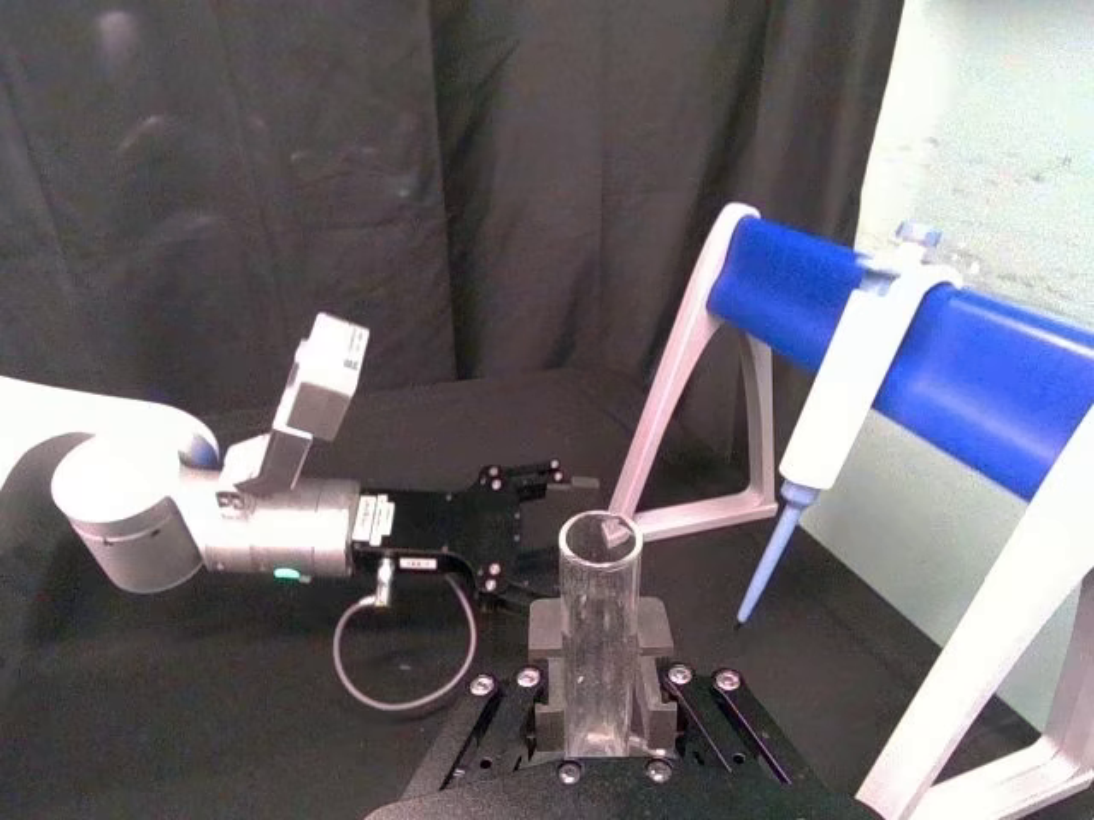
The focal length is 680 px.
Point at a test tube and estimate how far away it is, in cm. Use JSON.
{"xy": [599, 542], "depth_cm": 14.0}
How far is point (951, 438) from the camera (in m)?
0.307
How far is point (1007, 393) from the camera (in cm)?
28.6
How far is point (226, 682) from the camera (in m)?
0.428
